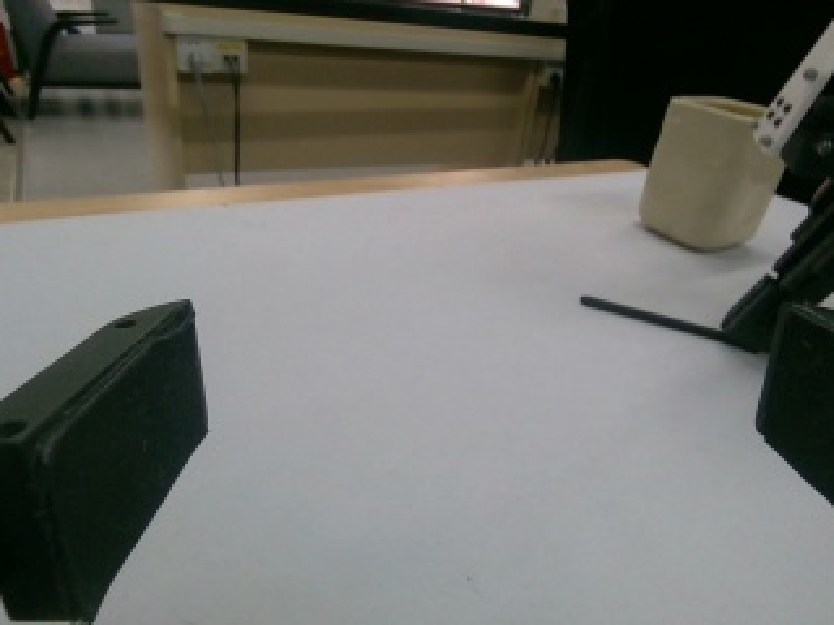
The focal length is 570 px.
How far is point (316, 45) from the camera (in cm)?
152.1
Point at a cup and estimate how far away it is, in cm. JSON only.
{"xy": [712, 180], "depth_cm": 43.2}
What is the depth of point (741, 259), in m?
0.46
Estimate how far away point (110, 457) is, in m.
0.07
